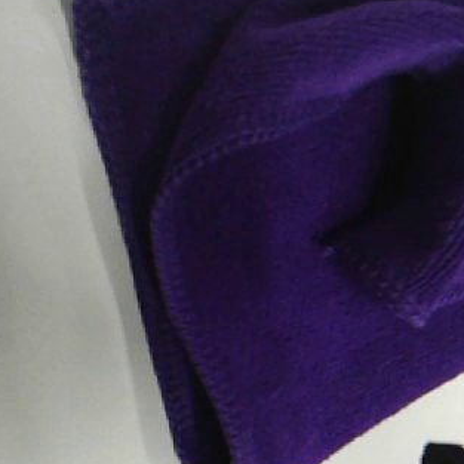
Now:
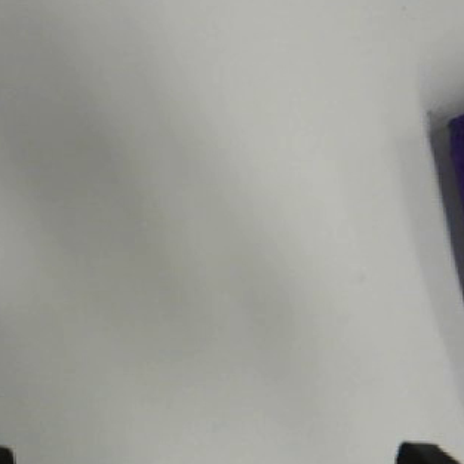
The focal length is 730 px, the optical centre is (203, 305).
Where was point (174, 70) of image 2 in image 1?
out of view
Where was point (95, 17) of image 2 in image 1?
out of view
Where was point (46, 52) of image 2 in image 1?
out of view
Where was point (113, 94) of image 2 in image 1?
out of view
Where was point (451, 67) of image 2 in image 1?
out of view
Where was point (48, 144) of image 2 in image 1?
out of view
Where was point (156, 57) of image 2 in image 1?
out of view
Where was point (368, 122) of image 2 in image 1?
out of view
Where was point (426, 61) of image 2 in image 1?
out of view
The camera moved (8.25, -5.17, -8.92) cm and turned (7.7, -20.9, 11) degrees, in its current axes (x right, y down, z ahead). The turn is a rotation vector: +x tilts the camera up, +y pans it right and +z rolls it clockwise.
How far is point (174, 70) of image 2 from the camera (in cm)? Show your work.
Match in image 1: out of view, so can't triangulate
Estimated depth ~ 25.0 cm
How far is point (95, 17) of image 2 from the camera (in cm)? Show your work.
Match in image 1: out of view, so can't triangulate
Estimated depth ~ 24.6 cm
